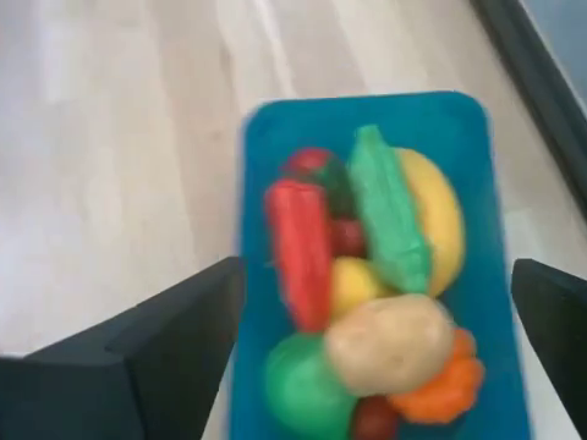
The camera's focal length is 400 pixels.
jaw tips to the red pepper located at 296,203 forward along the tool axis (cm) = 9
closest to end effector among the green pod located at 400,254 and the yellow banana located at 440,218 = green pod
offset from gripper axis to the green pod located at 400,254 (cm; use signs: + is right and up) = 2, -3
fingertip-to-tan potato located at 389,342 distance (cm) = 7
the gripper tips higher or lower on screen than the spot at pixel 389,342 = higher
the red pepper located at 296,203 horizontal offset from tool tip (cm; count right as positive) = -3
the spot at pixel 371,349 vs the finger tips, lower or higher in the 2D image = lower
